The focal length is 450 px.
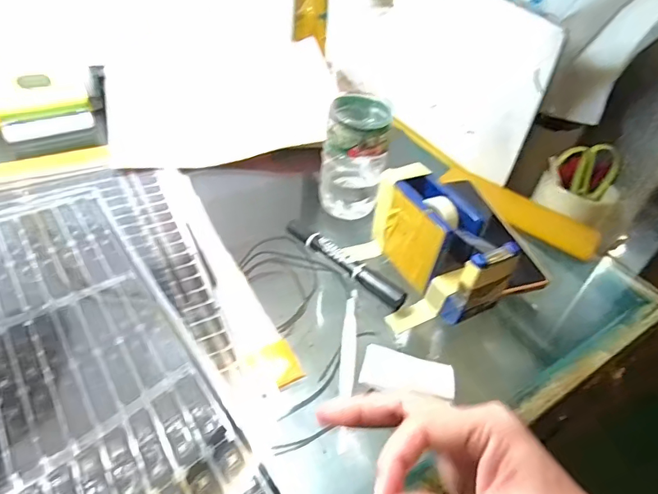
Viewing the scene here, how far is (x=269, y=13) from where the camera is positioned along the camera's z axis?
0.751 metres

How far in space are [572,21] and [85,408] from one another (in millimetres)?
556

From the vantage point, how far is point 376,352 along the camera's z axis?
361mm

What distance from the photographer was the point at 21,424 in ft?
0.951

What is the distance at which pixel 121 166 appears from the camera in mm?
506

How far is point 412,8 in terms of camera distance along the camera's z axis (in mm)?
587

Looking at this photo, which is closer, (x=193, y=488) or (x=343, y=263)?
(x=193, y=488)

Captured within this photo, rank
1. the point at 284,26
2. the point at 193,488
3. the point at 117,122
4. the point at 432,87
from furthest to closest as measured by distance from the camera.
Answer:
the point at 284,26 → the point at 432,87 → the point at 117,122 → the point at 193,488

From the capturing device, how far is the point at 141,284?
1.244 ft

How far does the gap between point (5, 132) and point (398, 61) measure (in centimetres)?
51.1

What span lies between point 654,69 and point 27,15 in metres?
0.935

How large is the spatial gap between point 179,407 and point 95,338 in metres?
0.112

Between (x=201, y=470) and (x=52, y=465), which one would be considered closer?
(x=201, y=470)

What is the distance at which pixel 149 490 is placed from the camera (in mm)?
237

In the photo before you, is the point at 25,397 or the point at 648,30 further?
the point at 648,30

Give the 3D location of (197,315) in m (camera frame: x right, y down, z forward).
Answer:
(-0.107, 0.056, 0.367)

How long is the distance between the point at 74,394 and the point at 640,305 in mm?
502

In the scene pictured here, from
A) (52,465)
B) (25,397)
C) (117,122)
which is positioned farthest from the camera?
(117,122)

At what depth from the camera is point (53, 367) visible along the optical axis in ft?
1.063

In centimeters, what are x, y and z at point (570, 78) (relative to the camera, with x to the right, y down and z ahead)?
(26.1, -18.1, 48.6)

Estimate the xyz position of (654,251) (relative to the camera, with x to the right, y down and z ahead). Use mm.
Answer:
(333, 5, 461)

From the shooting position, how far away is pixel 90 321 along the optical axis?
35.3 cm

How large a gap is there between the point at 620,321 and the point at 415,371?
0.752 feet
